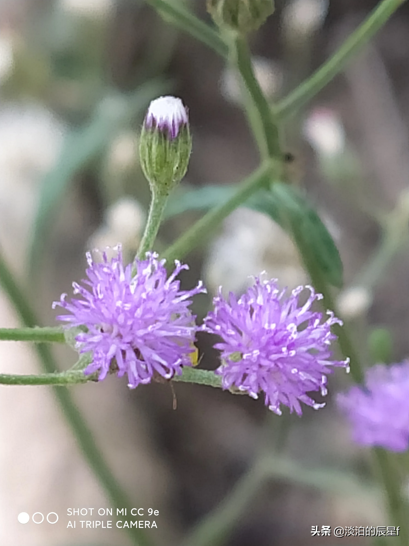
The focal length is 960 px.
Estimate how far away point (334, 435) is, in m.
0.132
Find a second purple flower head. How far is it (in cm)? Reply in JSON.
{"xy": [273, 345], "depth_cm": 5.7}
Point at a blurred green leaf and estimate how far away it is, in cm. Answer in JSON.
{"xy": [85, 154], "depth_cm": 9.4}
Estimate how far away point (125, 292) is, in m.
0.057
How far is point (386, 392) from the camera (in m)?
0.084
